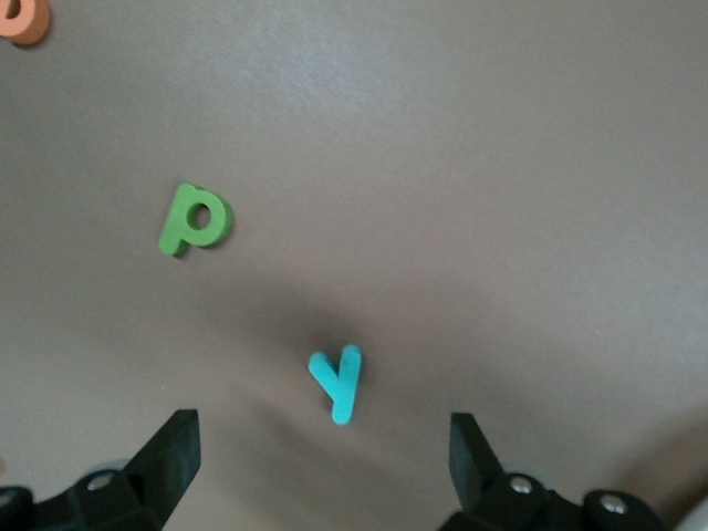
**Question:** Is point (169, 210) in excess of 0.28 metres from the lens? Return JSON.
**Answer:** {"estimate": false}

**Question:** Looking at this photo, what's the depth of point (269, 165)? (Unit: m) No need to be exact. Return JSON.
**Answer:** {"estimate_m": 0.19}

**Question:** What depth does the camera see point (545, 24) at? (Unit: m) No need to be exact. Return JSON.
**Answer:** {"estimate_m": 0.17}

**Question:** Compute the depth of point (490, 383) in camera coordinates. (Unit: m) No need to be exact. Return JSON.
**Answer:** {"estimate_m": 0.19}

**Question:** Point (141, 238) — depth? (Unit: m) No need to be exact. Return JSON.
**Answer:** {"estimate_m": 0.19}

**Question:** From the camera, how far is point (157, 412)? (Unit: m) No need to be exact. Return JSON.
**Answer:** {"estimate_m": 0.20}

